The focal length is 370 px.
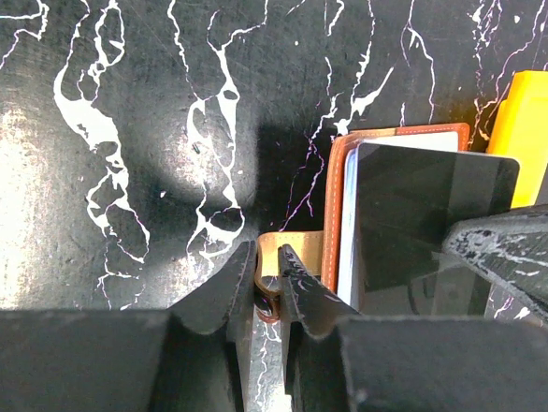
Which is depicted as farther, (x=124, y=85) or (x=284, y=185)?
(x=284, y=185)

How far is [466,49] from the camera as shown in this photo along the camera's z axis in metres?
0.226

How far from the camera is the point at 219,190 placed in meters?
0.182

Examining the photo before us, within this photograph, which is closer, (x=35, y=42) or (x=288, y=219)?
(x=35, y=42)

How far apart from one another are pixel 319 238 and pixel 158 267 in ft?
0.264

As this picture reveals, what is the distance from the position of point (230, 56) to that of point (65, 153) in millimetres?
85

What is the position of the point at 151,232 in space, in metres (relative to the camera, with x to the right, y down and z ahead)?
(-0.058, 0.013, 0.174)

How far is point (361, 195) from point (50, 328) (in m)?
0.124

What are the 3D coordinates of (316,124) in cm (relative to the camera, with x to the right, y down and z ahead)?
(2.3, -4.4, 19.6)

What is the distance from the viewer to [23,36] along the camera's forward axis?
0.453 ft

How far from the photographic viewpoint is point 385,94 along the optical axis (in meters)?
0.209

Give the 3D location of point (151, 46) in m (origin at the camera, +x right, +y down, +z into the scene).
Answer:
(-0.053, -0.069, 0.157)

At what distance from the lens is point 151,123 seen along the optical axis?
0.163m

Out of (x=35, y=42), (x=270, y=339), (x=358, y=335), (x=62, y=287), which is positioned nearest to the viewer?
(x=358, y=335)

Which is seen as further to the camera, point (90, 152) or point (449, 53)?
point (449, 53)

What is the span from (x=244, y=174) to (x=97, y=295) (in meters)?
0.091

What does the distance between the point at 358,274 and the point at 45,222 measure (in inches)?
5.31

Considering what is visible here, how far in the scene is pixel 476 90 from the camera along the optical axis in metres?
0.237

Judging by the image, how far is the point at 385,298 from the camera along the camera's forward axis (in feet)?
0.495

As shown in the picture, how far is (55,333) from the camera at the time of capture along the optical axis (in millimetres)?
32

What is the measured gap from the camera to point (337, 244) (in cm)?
15.0

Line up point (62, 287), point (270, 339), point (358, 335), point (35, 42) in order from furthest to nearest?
point (270, 339) > point (62, 287) > point (35, 42) > point (358, 335)

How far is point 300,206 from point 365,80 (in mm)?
78
